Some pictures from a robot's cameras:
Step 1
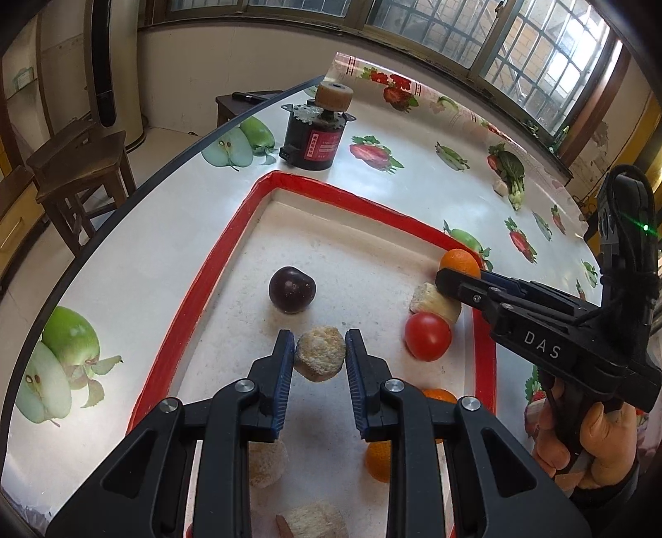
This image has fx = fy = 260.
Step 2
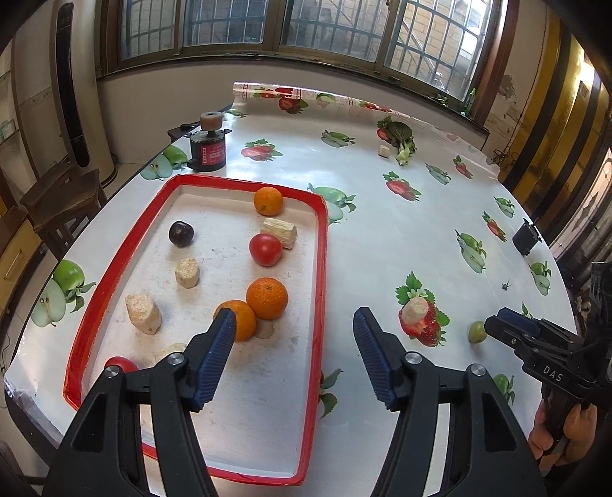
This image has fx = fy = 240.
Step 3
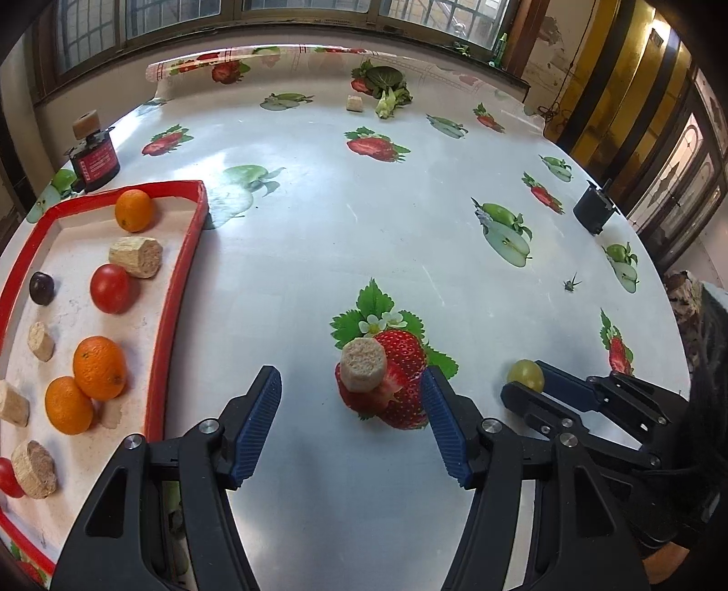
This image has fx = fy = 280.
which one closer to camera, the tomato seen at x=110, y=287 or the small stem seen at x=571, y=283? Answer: tomato
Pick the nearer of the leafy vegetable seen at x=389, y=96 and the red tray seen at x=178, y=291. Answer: red tray
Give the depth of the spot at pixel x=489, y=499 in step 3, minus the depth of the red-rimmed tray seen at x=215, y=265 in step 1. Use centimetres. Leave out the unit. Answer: -9.5
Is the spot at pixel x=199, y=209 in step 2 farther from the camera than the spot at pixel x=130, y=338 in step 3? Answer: yes
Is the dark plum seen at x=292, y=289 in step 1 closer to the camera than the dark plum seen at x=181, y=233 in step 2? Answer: yes
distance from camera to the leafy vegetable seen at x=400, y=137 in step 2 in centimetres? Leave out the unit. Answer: 50.7
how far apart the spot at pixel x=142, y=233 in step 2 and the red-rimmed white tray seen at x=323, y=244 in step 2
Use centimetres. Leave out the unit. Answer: 20.2
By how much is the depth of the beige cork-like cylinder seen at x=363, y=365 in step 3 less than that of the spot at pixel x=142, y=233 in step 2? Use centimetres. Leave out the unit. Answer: 9.8
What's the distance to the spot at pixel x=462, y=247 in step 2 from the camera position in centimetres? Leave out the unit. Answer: 31.7
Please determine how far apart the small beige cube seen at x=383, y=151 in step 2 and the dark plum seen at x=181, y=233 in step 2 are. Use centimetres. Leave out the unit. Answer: 43.9
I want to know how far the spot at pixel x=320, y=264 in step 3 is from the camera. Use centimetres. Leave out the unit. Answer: 18.7
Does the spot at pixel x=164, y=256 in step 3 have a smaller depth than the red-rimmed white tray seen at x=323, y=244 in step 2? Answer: yes
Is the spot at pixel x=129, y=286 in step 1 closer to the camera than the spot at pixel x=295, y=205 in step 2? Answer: yes
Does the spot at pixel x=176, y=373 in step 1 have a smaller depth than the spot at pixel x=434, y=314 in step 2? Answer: yes
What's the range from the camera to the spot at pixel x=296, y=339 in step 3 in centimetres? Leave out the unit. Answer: 15.6
